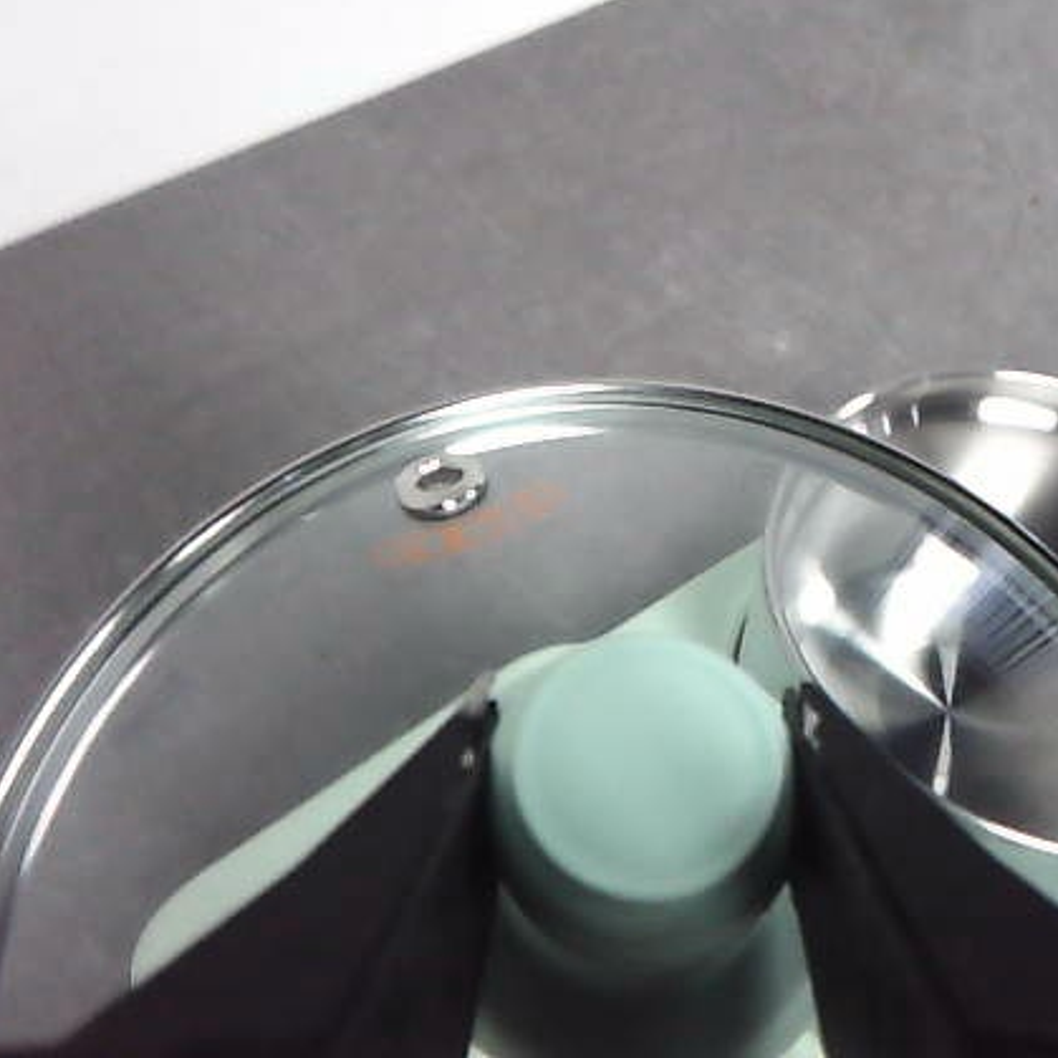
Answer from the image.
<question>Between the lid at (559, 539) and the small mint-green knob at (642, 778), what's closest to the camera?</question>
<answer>The small mint-green knob.</answer>
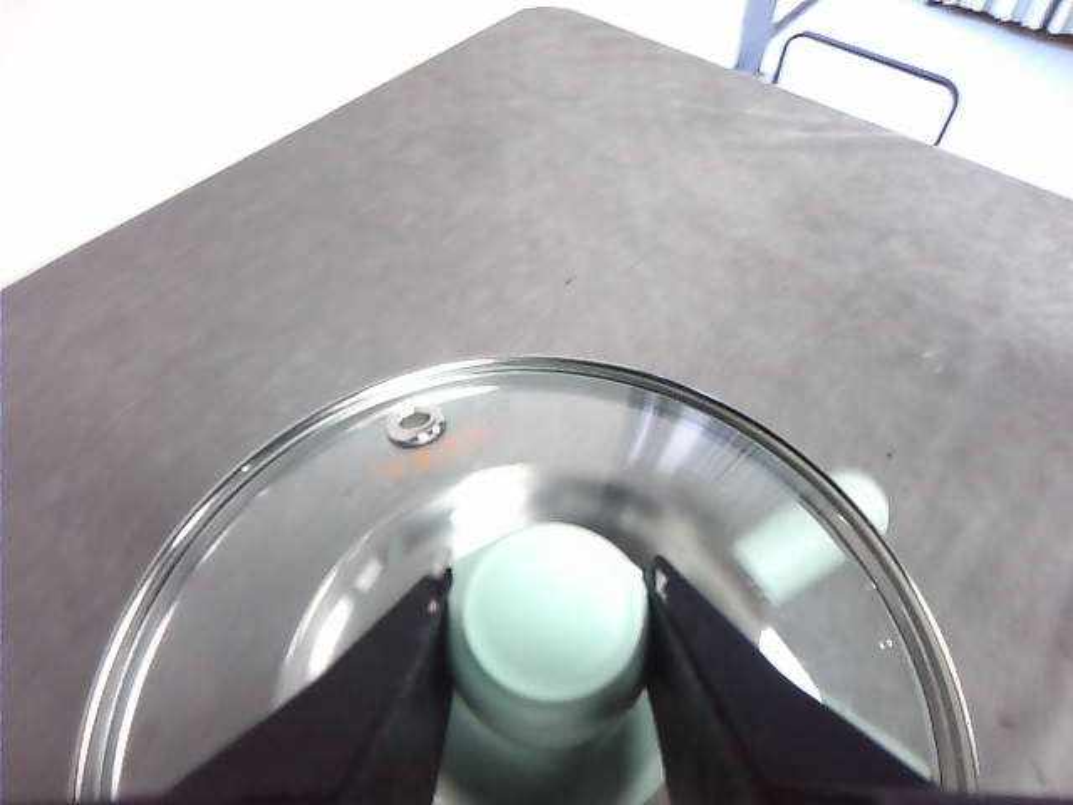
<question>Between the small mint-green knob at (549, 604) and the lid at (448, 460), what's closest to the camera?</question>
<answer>The small mint-green knob.</answer>
